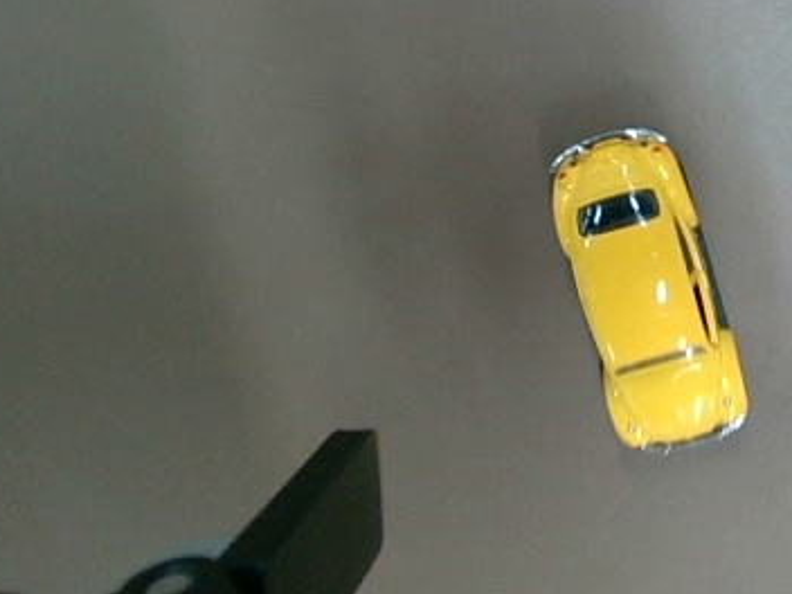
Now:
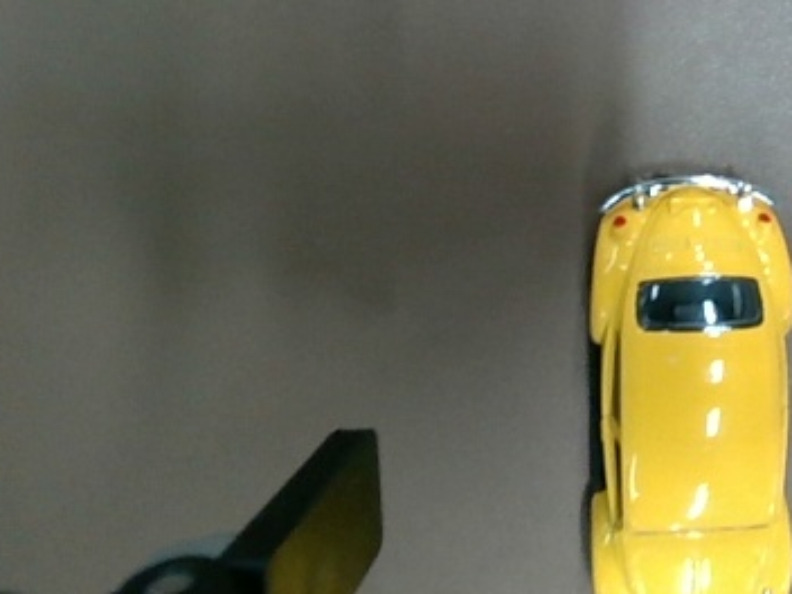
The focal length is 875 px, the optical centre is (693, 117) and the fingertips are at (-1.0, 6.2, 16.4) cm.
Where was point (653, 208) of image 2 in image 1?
[582, 160]
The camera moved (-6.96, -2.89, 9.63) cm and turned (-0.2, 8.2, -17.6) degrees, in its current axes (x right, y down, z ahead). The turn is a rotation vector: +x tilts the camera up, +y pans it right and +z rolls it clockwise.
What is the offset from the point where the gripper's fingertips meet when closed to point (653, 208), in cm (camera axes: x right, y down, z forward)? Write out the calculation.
Match in image 1: (582, 160)
Lens distortion: small
Without the rotation = (582, 160) rotated by (0.2, -8.2, 17.6) degrees = (446, 102)
Disparity in x = 446 - 653 = -207 px
Pixels from centre = 446 - 693 = -247 px
Depth = (focal length * move right - pixels from centre * move ahead) / disparity = (875 * (-6.96) - (-247) * 9.63) / (-207) = (-6090 - (-2378.61)) / (-207) = -3711.39 / (-207) = 17.9 cm
Right of the camera = (x - centre x) * depth / focal length = (653 - 693) * 17.9 / 875 = -0.8 cm
Down from the camera = (y - centre y) * depth / focal length = (208 - 117) * 17.9 / 875 = 1.9 cm
Offset = (right, down, depth) - fingertips = (-0.8, 1.9, 17.9) - (-1.0, 6.2, 16.4) = (0.2, -4.3, 1.5) cm
Between the fingers? no
